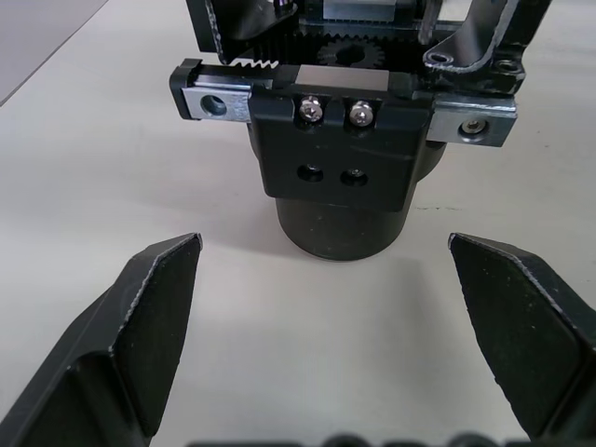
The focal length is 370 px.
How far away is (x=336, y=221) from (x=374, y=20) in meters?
0.05

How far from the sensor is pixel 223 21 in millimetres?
76

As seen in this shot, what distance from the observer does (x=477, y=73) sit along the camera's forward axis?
7.3 cm

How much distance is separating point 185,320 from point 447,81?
7.9 cm

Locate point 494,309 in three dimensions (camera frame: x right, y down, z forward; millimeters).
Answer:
(43, 20, 79)

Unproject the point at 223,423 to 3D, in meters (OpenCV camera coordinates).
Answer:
(-0.017, 0.049, 0.088)

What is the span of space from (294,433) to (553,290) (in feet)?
0.21

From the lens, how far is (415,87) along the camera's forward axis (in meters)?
0.07

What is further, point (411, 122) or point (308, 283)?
point (308, 283)

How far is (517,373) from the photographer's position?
7.1 cm

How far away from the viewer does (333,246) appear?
11.3 cm

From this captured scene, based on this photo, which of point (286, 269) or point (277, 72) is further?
point (286, 269)

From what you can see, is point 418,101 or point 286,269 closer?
point 418,101

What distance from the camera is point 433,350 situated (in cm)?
9.5

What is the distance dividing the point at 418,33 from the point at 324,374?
8.6 cm

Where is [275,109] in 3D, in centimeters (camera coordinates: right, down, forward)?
(-0.4, -2.1, 7.3)

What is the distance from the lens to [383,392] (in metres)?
0.09

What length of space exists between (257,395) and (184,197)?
0.244 ft

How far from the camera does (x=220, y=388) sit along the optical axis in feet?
0.30

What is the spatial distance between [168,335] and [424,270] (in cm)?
7.5

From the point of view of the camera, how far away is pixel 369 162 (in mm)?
76
